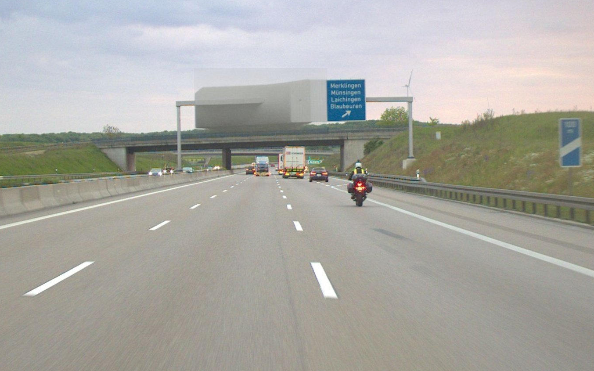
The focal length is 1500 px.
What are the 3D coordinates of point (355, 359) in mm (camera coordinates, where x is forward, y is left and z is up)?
(11762, -459, -1352)

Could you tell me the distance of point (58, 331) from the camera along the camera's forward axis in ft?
44.6

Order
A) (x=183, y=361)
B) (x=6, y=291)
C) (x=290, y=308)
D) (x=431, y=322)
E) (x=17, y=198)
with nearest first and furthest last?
1. (x=183, y=361)
2. (x=431, y=322)
3. (x=290, y=308)
4. (x=6, y=291)
5. (x=17, y=198)

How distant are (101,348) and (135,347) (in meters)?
0.29

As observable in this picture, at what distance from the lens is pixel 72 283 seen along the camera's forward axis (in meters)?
18.7

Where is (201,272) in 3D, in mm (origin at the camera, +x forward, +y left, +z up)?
(20878, 1328, -1200)

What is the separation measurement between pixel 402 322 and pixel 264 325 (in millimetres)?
1376

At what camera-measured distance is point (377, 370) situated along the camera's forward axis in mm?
11193

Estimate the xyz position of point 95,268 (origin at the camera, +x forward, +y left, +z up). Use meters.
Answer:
(21.54, 2.89, -1.18)

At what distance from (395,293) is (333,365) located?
6.38 metres

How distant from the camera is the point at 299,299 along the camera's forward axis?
16941 millimetres

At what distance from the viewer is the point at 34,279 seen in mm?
19498

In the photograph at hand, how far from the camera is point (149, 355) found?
11926mm

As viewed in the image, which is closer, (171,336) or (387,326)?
(171,336)

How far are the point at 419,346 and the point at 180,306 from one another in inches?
160

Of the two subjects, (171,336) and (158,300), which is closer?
(171,336)

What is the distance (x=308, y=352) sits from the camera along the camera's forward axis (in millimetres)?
12207

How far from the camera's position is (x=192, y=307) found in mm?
15903

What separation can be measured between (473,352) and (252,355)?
1.89 metres

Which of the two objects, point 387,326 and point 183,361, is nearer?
point 183,361

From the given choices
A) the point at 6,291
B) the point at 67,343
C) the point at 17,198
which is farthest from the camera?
the point at 17,198

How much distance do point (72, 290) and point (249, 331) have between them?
184 inches

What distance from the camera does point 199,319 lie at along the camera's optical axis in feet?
48.3
